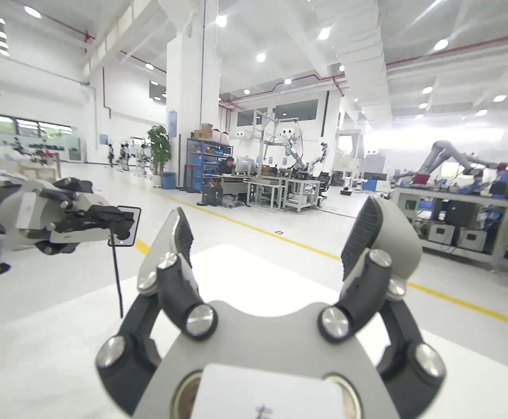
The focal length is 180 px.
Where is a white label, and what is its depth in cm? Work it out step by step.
Pixel: (230, 392)
Opposite edges: (198, 391), (341, 391)
Size in the image = 341 - 198 = 143 px
Real size ~ 3.3 cm
Depth = focal length * real size / size in the image = 180 * 3.3 / 143 = 4.2 cm
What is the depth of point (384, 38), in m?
4.16
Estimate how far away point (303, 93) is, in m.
6.41
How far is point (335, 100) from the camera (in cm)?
605.7
